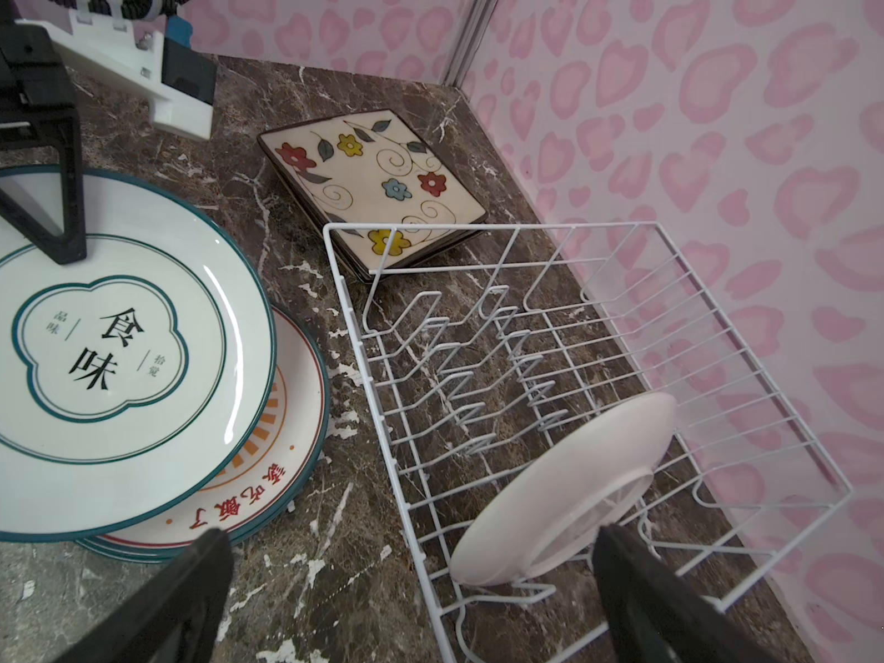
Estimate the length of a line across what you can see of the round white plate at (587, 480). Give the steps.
Physical size ~ 17.4 cm
Opposite edges: (466, 584), (676, 406)
Size in pixels = sqrt((676 - 466)**2 + (584 - 406)**2) = 275 px
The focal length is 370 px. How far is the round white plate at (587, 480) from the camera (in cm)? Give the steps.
Distance = focal length * physical size / size in pixels = 370 * 17.4 / 275 = 23.4 cm
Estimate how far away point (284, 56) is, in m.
0.624
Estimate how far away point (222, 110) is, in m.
0.475
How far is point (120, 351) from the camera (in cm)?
23.7
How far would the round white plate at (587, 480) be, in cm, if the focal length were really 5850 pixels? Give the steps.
Distance = focal length * physical size / size in pixels = 5850 * 17.4 / 275 = 370.1 cm
